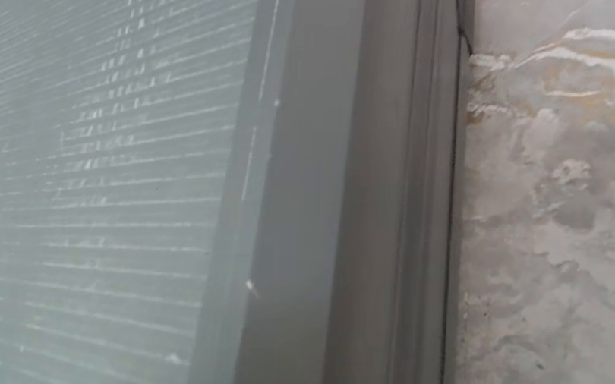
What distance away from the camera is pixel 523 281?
0.558 feet

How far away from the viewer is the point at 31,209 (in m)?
0.142

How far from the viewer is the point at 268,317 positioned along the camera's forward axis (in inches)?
3.56

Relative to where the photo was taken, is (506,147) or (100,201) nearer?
(100,201)

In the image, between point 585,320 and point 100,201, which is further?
point 585,320

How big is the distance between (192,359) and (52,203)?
7.3 centimetres

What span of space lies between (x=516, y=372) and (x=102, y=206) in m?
0.127

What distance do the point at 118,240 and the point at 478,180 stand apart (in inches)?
4.96

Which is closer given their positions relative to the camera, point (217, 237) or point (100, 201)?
point (217, 237)

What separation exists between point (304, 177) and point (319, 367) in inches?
1.27

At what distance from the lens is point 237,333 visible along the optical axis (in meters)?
0.089

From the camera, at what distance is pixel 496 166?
0.187 meters

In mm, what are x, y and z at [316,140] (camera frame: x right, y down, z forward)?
(1, -9, 100)

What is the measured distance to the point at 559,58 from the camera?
190mm

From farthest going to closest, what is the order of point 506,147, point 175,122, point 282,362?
point 506,147
point 175,122
point 282,362

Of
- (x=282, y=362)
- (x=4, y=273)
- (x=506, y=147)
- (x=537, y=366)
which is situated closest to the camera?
(x=282, y=362)

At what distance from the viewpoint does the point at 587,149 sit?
17.5 centimetres

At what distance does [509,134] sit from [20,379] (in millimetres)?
169

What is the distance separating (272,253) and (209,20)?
0.062 metres

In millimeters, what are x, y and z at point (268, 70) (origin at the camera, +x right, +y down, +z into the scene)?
(-9, -23, 106)

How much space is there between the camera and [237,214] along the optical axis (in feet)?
0.323

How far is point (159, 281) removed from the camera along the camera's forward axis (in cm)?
10.5

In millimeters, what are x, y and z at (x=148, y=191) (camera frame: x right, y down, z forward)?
(-38, 0, 116)
